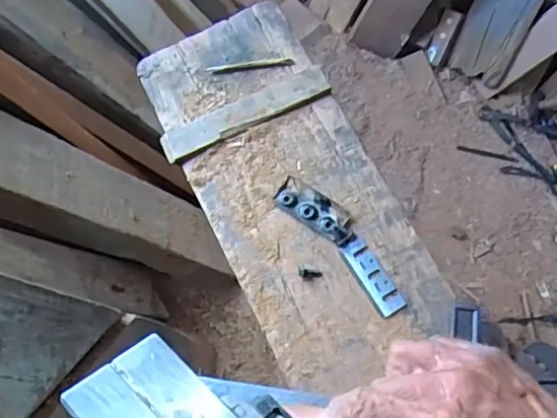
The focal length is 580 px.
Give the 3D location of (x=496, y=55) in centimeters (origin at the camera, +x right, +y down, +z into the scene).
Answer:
(45.3, -31.9, 120.6)

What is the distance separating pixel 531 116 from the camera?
49.92 inches

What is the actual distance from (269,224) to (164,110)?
188 mm

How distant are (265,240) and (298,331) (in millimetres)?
99

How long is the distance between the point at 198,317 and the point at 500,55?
2.655ft

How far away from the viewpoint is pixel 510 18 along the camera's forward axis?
117.8 cm

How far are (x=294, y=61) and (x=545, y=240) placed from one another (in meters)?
0.79

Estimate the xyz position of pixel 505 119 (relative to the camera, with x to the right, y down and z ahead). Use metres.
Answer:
(0.496, -0.196, 1.268)

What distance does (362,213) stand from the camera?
1.999 feet

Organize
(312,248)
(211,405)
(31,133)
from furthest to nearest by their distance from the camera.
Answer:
(31,133) → (312,248) → (211,405)

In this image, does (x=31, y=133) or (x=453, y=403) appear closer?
(x=453, y=403)

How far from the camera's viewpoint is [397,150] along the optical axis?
1.25m

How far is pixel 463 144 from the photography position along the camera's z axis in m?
1.26

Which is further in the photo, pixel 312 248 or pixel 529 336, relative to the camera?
pixel 529 336

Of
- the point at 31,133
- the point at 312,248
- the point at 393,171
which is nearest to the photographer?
the point at 312,248

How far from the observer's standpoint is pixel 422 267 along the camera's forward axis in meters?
0.58

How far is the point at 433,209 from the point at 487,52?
350 millimetres

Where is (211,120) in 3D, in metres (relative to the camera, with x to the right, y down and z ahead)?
(-0.075, -0.100, 0.652)

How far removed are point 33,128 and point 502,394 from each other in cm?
71.6

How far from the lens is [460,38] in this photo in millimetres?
1257

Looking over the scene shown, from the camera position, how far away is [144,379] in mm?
372

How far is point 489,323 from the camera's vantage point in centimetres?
116.2

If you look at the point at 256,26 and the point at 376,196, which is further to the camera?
the point at 256,26
